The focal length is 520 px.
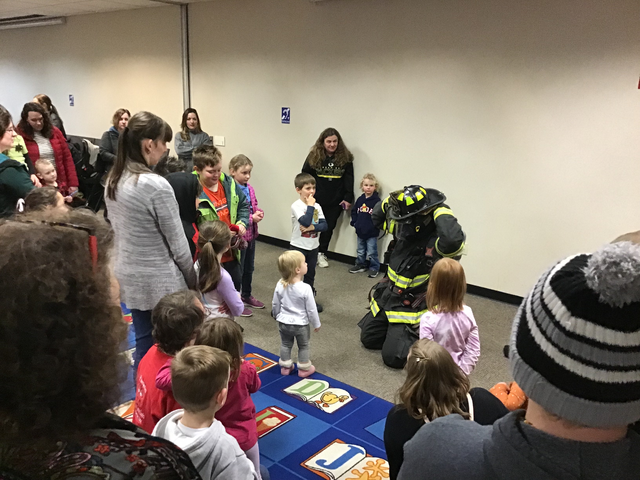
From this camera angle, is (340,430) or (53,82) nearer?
(340,430)

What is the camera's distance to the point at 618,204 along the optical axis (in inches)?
167

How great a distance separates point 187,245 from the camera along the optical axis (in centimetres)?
251

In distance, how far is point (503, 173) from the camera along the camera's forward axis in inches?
189

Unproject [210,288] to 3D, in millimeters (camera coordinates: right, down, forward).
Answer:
(-624, 277, 2949)

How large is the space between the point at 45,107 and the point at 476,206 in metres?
5.06

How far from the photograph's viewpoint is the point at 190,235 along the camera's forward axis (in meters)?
3.39

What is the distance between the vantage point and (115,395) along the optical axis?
0.82 m

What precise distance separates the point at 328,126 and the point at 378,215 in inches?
88.0

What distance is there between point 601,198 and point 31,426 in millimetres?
4560

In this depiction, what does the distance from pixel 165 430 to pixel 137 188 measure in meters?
1.15

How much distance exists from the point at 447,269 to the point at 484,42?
112 inches

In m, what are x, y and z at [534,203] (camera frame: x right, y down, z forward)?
(1.92, -0.33, 4.66)

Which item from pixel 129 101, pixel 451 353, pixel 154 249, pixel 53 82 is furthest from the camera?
pixel 53 82

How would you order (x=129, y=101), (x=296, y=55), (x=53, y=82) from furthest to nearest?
(x=53, y=82) → (x=129, y=101) → (x=296, y=55)

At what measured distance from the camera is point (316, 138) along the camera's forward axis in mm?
6129

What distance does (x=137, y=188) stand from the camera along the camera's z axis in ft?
7.67

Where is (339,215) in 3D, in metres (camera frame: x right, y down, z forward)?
(0.23, -0.28, 6.10)

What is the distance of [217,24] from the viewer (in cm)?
677

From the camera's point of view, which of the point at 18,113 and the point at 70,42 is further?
the point at 18,113

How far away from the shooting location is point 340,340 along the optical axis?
4039mm

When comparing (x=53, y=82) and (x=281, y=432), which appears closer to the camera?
(x=281, y=432)

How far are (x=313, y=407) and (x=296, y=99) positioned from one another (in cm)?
413
